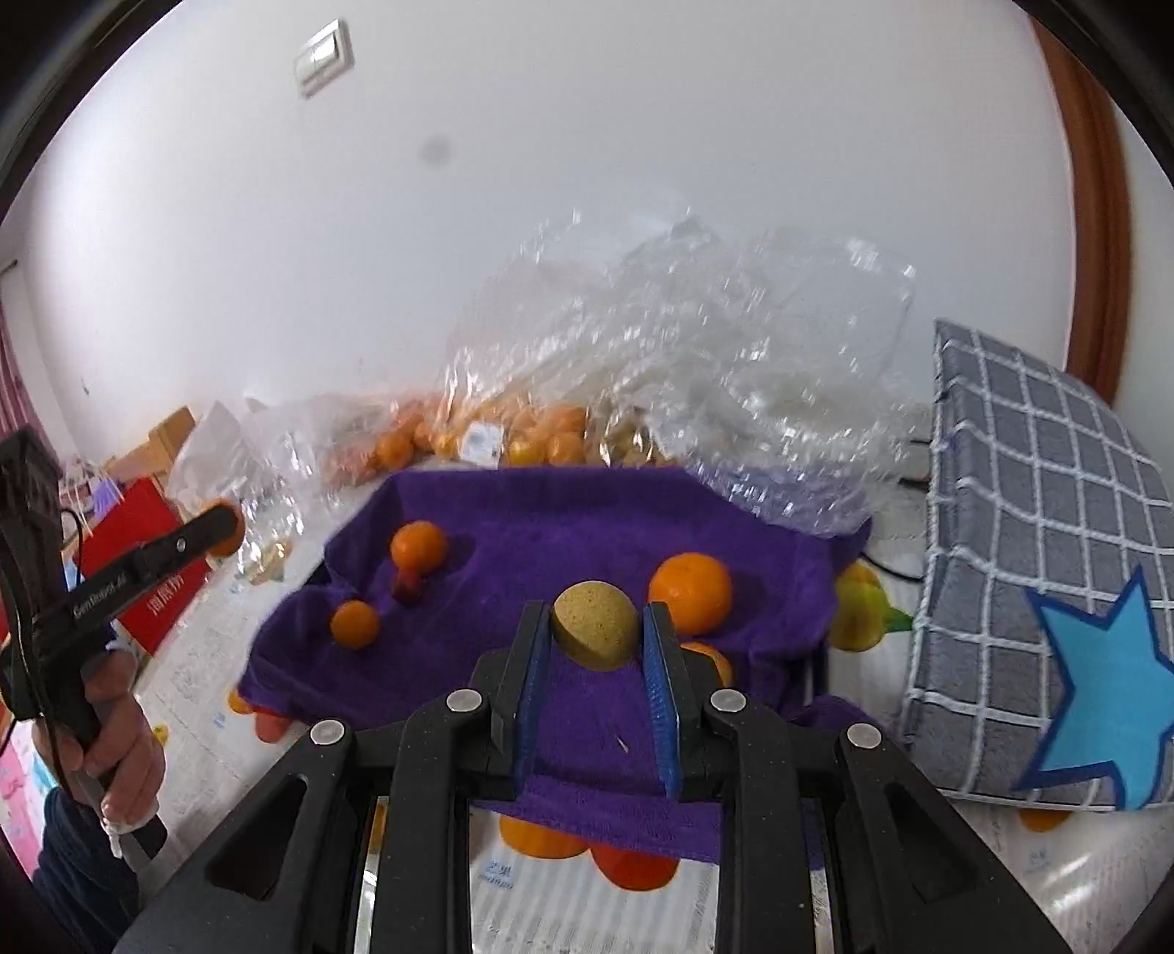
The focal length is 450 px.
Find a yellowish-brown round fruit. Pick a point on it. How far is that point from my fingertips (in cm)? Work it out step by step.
Where the fingertips would meet: pixel (599, 624), depth: about 12.9 cm
Yellowish-brown round fruit: pixel (593, 617), depth: about 11.2 cm
Ahead = object depth - fingertip depth = 11.2 - 12.9 = -1.7 cm
Right of the fingertips: about -0.2 cm
Down from the fingertips: about -0.7 cm
Straight-line distance = sqrt(ahead^2 + right^2 + down^2) = sqrt((-1.7)^2 + (-0.2)^2 + (-0.7)^2) = 1.8 cm
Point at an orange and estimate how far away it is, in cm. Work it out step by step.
Pixel: (695, 584)
Edge pixels: (665, 560), (720, 623)
Size in pixels = sqrt((720 - 665)^2 + (623 - 560)^2) = 84 px
True size: about 4.2 cm
Depth = focal length * true size / size in pixels = 450 * 4.2 / 84 = 22.5 cm
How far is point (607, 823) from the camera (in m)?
0.142
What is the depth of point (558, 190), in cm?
35.5
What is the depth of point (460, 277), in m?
0.431
